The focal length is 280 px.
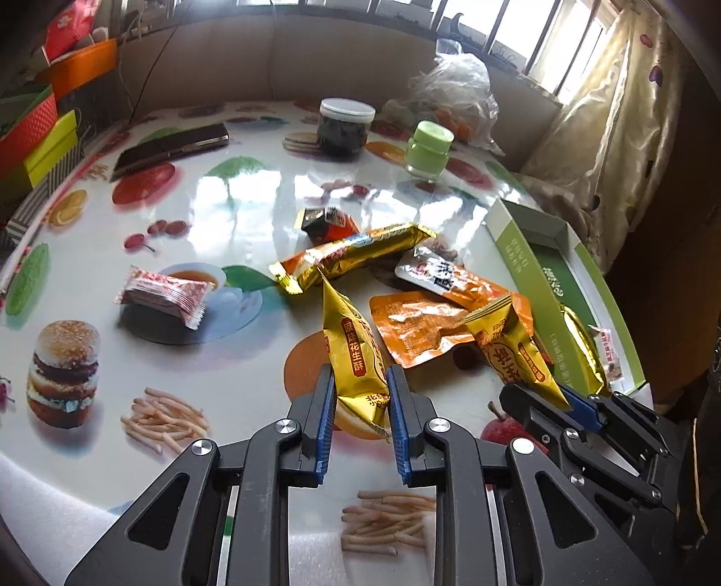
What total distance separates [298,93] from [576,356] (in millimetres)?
615

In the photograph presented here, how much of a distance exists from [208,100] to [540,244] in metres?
0.637

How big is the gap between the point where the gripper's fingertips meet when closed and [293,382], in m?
0.044

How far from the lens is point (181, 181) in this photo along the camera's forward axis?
229 mm

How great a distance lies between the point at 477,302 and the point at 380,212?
4.94 inches

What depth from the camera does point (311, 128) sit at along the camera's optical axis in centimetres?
35.0

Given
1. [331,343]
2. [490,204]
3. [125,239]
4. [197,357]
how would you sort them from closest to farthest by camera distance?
[331,343] → [197,357] → [125,239] → [490,204]

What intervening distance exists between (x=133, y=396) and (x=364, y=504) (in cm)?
14.8

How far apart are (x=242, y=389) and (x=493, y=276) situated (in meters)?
0.231

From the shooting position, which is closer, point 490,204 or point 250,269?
point 250,269

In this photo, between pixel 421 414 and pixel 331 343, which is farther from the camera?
pixel 331 343

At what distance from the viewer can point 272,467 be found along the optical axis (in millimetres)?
61

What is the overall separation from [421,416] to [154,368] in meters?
0.152

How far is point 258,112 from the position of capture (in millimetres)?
367

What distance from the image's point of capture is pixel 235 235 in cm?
20.2

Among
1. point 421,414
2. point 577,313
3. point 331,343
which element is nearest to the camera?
point 421,414

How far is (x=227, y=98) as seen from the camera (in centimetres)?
39.9

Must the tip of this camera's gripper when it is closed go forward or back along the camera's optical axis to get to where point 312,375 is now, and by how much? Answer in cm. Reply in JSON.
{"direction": "forward", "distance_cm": 2.6}

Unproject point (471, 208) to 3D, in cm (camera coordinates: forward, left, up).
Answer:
(30.8, -13.9, 11.6)

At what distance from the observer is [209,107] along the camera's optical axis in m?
0.365

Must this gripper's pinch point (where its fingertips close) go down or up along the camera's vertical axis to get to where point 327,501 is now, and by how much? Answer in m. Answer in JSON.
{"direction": "down", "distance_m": 0.069}

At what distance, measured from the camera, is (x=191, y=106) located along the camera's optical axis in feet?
1.208

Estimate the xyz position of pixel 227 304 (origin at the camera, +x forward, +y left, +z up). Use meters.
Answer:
(0.168, 0.086, -0.001)

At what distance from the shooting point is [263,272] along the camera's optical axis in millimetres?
189

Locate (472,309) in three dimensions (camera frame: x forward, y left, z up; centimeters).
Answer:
(19.9, -8.6, -0.5)

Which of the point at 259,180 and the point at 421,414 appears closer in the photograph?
the point at 421,414

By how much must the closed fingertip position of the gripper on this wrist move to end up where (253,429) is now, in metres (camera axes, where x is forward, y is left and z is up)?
(0.001, 0.056, -0.034)
